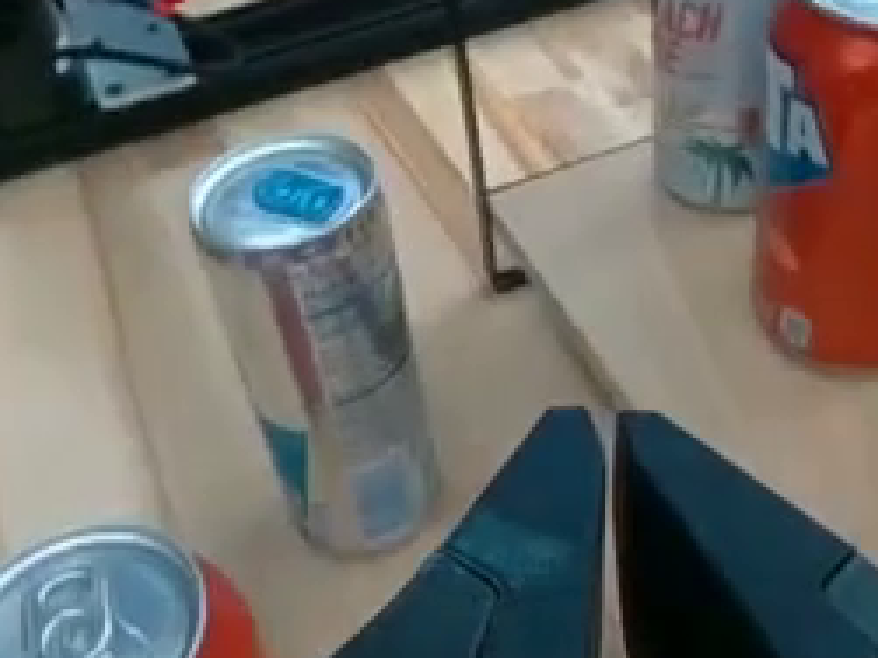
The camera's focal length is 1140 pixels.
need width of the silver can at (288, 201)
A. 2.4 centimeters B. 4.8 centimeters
B
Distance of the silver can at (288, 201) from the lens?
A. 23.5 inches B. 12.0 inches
B
